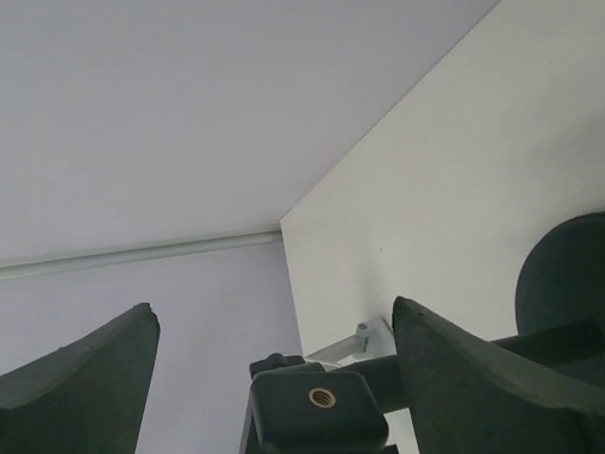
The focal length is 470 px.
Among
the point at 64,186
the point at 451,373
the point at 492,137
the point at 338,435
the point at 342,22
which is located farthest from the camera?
the point at 64,186

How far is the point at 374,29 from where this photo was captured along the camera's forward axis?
10.98 inches

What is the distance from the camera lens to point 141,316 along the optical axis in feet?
0.408

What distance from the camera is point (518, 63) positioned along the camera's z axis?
27.2cm

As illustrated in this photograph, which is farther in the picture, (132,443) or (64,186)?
(64,186)

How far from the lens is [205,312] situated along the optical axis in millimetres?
832

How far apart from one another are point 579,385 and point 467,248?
0.865 feet

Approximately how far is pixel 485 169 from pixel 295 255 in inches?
19.59

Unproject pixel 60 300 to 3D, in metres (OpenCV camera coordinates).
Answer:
(-0.417, 0.127, 0.770)

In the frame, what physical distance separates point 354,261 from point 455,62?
0.264 metres

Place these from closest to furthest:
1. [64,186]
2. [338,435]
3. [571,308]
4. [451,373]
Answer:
[451,373] < [338,435] < [571,308] < [64,186]

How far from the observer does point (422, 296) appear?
40.0 centimetres

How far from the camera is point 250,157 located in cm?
46.3

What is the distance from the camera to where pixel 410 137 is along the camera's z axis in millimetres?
391

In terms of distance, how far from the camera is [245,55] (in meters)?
0.279

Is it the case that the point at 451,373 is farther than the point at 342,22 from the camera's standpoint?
No

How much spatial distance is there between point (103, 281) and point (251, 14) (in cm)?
67.3

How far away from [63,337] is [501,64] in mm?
764

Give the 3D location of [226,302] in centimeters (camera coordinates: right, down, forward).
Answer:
(-14.0, 13.9, 84.6)

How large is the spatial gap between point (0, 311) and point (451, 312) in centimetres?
73.1

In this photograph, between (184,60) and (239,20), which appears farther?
(184,60)

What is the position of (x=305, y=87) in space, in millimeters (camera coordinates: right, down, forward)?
(2, -98, 335)

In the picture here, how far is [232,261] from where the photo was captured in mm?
863
